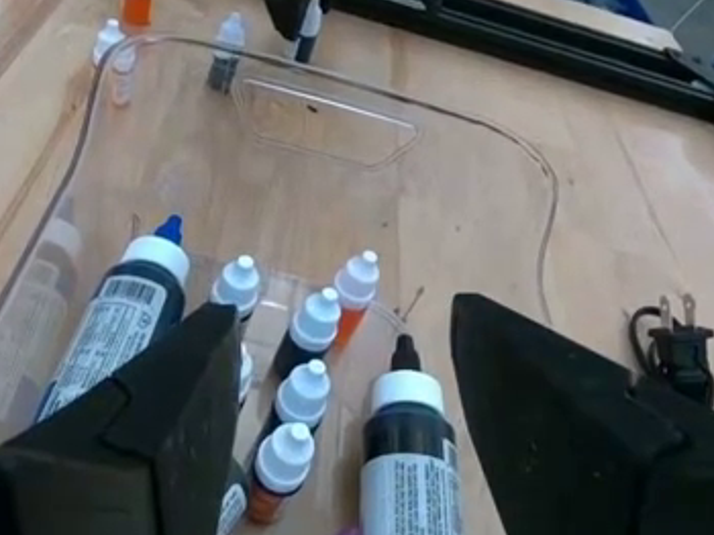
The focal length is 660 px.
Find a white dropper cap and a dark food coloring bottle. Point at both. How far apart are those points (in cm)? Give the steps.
White dropper cap: at (284, 460), depth ≈ 21.1 cm
Dark food coloring bottle: at (411, 507), depth ≈ 20.4 cm
Difference across the image ≈ 4.1 cm
Depth difference = 21.1 - 20.4 = 0.7 cm
Distance = √(difference across the image² + depth difference²) = √(4.1² + 0.7²) = 4.2 cm
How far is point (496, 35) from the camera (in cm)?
53.0
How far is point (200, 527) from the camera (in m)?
0.077
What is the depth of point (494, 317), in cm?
9.4
